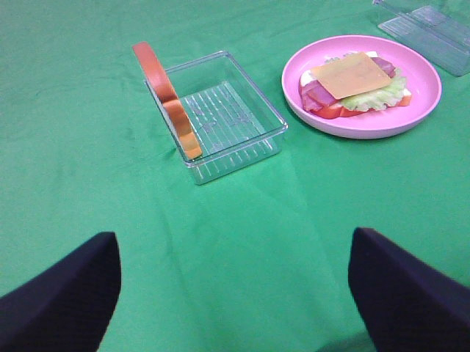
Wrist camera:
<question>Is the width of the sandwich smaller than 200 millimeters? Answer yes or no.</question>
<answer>yes</answer>
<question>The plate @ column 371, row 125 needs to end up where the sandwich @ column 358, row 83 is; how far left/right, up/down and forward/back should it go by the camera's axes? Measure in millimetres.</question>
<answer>left by 15 millimeters / up by 56 millimeters / forward by 7 millimeters</answer>
